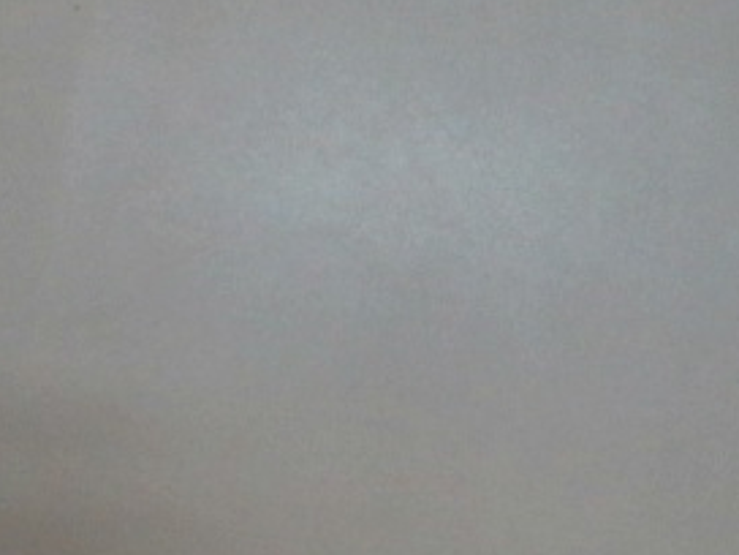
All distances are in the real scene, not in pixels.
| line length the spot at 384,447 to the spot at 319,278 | 0.11 m |
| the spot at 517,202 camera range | 0.66 m |
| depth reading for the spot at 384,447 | 0.65 m |
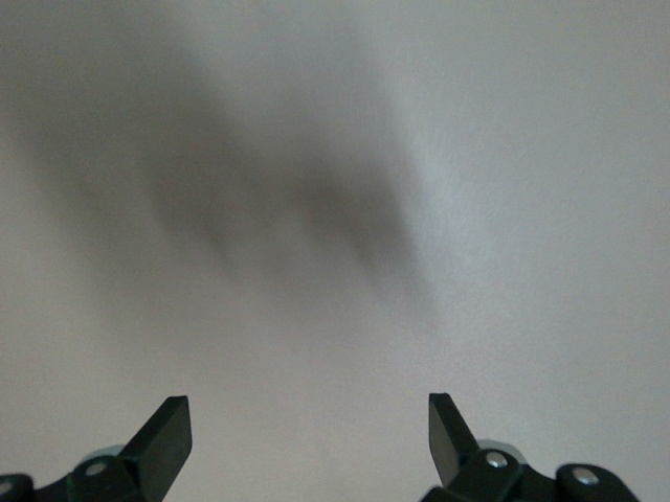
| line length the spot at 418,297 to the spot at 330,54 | 0.16 m |
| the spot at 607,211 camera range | 0.25 m |
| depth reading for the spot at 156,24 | 0.25 m |
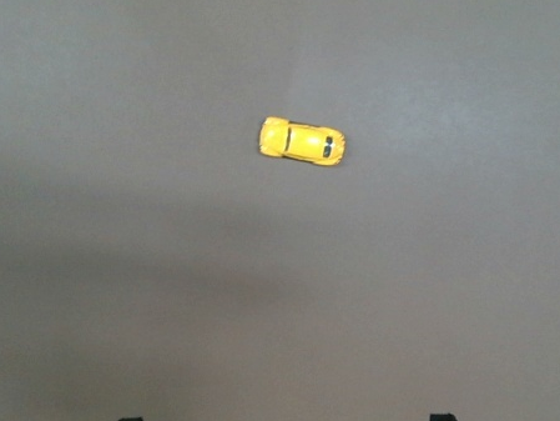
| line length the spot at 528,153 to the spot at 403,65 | 0.19 m |
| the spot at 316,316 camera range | 0.65 m |
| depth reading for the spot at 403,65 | 0.60 m |
